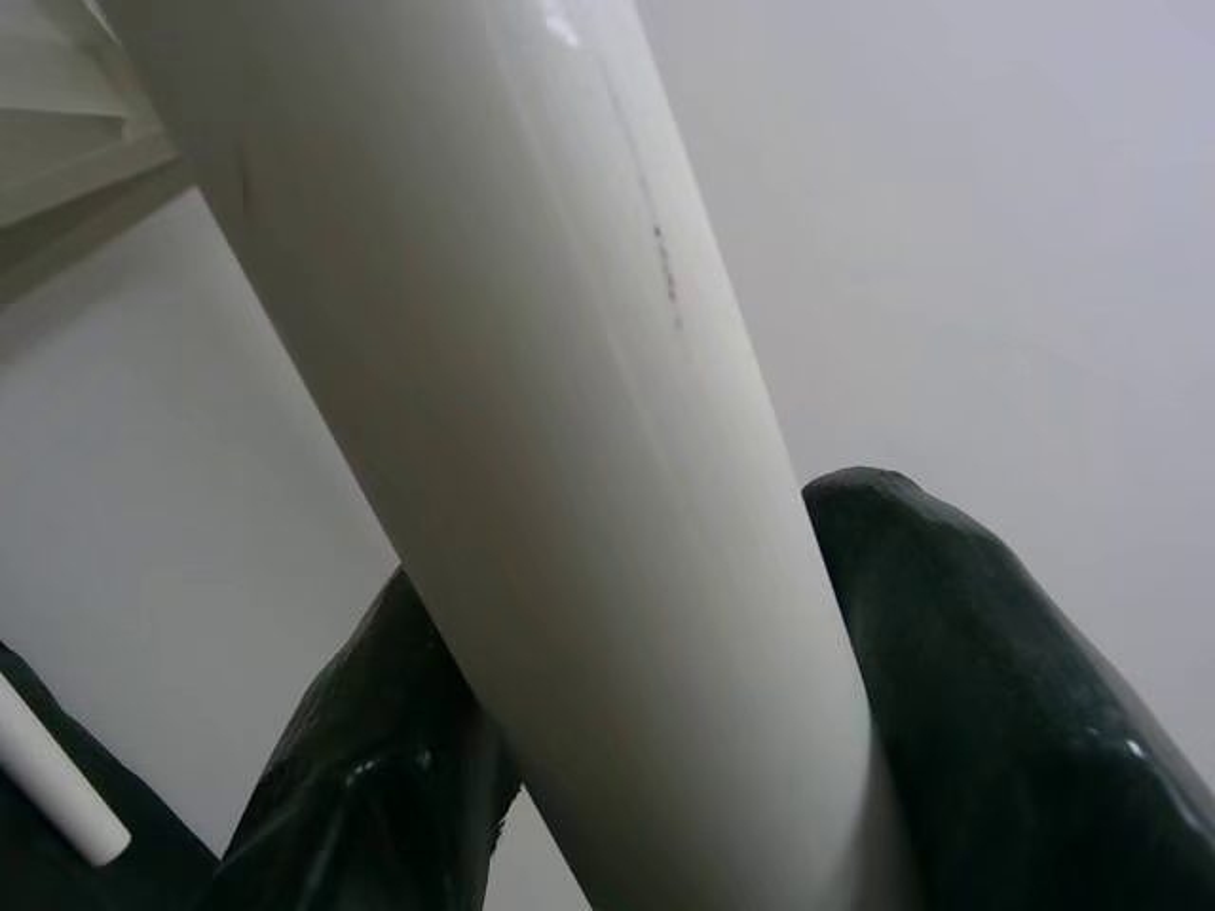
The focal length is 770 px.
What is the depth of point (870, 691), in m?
0.068
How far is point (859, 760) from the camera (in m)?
0.063
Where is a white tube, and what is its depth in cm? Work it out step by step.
Pixel: (496, 131)
Edge pixels: (381, 519), (742, 325)
Size in pixels = √((742 − 381)² + (519 − 325)²) = 410 px
Real size ≈ 3.3 cm
Distance = focal length × real size ÷ size in pixels = 770 × 3.3 ÷ 410 = 6.2 cm
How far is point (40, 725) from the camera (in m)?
0.493
